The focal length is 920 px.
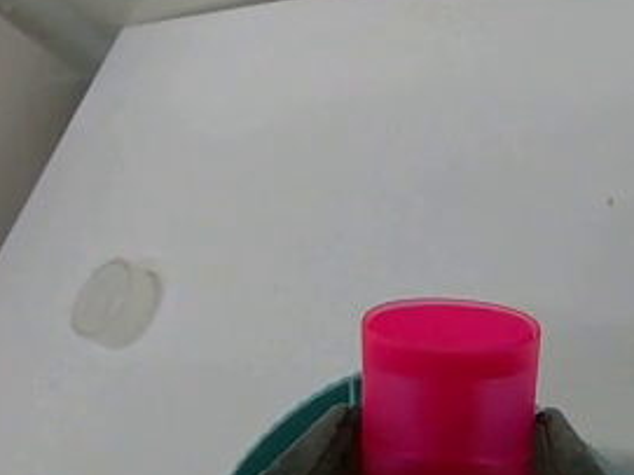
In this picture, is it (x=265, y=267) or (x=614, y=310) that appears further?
(x=265, y=267)

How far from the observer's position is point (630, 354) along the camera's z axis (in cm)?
32.7

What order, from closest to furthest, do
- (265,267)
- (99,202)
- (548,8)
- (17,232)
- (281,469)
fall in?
(281,469) < (548,8) < (265,267) < (99,202) < (17,232)

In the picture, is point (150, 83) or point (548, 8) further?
point (150, 83)

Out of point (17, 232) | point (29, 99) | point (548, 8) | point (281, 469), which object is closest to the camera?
point (281, 469)

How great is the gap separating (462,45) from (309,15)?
0.472 ft

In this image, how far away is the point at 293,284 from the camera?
478 mm

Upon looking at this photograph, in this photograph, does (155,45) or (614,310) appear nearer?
(614,310)

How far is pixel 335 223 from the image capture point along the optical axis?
18.92 inches

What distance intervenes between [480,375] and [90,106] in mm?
659

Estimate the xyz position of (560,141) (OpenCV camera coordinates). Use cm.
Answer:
(10.9, -4.3, 40.5)

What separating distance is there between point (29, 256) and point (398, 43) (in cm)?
31.6

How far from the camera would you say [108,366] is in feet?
1.81

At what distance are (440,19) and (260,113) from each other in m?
0.13

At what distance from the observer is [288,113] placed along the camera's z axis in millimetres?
561

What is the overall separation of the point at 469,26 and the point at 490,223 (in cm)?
13.3

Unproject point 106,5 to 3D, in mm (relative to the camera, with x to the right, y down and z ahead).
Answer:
(-158, -177, 762)

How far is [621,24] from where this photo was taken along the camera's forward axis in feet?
1.37

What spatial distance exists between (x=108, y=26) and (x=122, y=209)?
0.23 metres

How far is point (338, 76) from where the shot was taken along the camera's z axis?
54.6 cm

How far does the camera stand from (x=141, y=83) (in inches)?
27.83

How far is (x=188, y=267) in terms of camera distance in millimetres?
547

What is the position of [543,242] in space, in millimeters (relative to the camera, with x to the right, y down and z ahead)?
(96, 2, 382)
